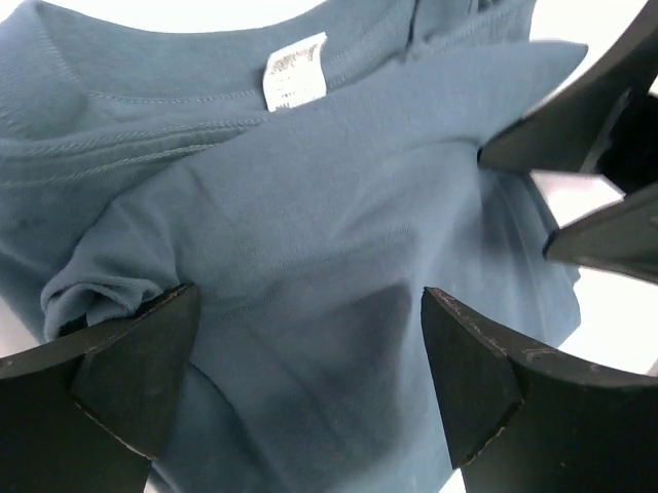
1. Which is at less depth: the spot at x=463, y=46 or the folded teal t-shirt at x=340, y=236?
It's the folded teal t-shirt at x=340, y=236.
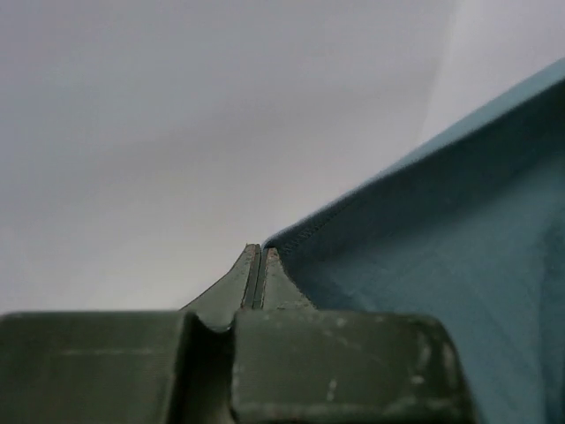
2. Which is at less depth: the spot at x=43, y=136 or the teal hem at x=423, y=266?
It's the teal hem at x=423, y=266.
